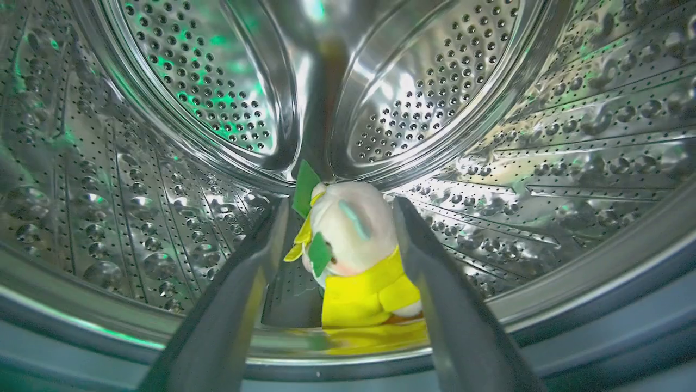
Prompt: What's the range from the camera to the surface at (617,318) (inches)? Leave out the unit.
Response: 4.1

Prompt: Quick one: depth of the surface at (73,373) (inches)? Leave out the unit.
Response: 3.9

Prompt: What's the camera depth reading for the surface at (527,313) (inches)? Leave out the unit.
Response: 5.1

